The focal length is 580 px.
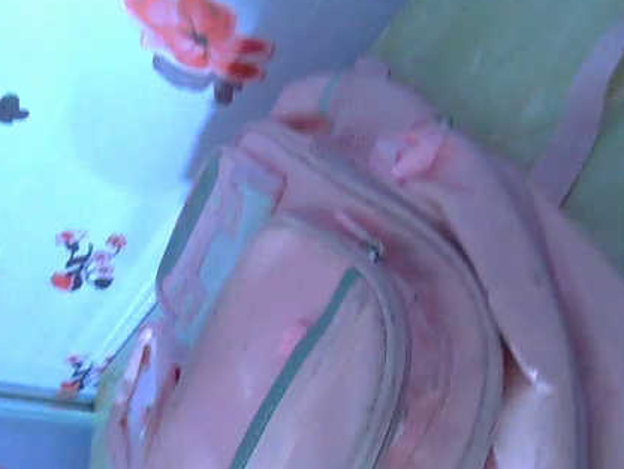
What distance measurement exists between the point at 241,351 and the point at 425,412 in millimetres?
110

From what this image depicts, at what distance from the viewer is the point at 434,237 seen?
231mm

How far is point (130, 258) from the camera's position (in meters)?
0.675

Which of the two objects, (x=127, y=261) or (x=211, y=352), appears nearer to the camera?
(x=211, y=352)

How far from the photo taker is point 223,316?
30.7 cm

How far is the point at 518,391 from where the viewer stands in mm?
187

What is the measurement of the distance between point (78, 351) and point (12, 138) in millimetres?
349

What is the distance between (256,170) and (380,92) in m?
0.084

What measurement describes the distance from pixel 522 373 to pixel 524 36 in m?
0.231

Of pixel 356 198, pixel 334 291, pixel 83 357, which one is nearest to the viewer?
pixel 334 291

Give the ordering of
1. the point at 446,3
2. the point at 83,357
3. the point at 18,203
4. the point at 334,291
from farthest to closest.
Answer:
the point at 83,357 → the point at 18,203 → the point at 446,3 → the point at 334,291

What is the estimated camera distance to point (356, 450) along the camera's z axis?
0.191 metres

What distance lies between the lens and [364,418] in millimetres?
195

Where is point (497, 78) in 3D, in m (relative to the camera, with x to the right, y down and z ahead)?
(0.113, -0.094, 0.350)

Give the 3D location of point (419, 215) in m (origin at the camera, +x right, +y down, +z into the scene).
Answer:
(0.046, -0.008, 0.244)

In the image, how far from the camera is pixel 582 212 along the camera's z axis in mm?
271

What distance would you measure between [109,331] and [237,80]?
408 millimetres

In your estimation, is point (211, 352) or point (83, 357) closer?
point (211, 352)

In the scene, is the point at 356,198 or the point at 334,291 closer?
the point at 334,291

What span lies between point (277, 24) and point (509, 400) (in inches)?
15.21

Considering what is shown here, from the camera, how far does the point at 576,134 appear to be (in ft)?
0.944

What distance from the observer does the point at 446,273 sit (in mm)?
219

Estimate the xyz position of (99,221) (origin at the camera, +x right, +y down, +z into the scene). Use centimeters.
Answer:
(-21.6, -1.2, 63.0)
